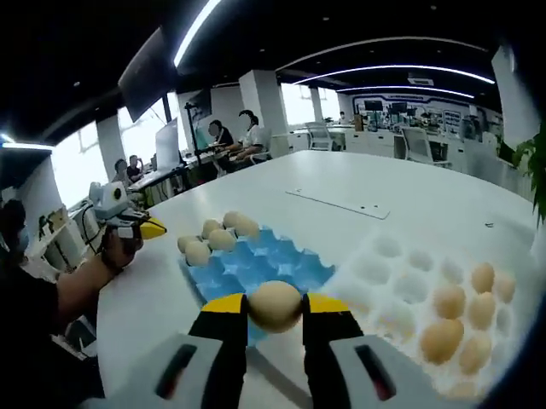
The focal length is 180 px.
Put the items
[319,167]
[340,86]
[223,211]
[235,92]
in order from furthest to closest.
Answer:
[340,86] → [235,92] → [319,167] → [223,211]

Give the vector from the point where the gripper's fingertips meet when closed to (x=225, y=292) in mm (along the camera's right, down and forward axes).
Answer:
(-71, 42, 66)

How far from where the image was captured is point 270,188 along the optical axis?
22.23 inches

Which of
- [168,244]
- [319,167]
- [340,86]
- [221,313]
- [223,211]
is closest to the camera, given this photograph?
[221,313]

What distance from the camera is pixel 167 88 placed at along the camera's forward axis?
1.869 ft

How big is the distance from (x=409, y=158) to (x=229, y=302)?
226.4cm

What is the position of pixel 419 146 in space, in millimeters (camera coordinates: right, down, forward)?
(1505, -678, 1350)

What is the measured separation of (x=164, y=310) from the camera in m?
0.194

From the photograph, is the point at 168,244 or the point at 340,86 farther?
the point at 340,86

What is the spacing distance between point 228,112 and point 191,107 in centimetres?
297.1

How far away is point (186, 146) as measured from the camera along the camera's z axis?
12.529ft

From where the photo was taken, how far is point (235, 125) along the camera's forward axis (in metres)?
4.399

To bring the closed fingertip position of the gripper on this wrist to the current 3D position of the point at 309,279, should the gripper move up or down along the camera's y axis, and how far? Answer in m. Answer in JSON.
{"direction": "down", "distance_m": 0.027}

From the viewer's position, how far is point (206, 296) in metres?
0.180

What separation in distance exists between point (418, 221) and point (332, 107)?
6.748 metres

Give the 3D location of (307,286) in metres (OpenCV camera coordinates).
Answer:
(0.035, 0.084, 0.185)

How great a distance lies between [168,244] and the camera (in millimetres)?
356

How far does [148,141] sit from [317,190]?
14.669 ft

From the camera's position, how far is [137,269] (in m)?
0.283

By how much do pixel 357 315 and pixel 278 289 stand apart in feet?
0.310

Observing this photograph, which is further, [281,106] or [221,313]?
[281,106]

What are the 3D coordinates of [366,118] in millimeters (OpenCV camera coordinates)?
(2868, -2943, 4634)

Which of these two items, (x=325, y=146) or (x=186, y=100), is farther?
(x=186, y=100)

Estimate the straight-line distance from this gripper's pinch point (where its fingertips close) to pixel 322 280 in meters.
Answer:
0.090

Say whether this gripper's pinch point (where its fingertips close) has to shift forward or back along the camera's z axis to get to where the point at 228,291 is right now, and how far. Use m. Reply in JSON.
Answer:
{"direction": "forward", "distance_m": 0.066}

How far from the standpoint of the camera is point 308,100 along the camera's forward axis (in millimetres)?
5227

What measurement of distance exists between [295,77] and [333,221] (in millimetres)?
5789
